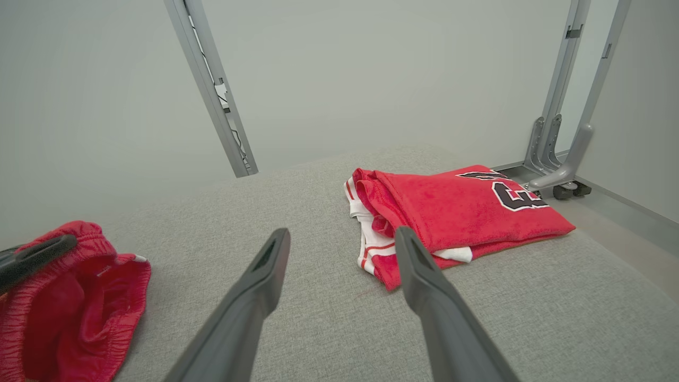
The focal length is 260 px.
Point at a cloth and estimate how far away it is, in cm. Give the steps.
Position in the image: (465, 207)
Edges: (371, 214), (553, 209)
Span in pixels = √((553 − 371)² + (214 − 209)²) = 182 px
Actual span ≈ 19.3 cm
Distance = focal length × actual span / span in pixels = 260 × 19.3 / 182 = 27.6 cm
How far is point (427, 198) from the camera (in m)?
0.27
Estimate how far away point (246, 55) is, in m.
0.61
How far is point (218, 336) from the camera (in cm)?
6.1
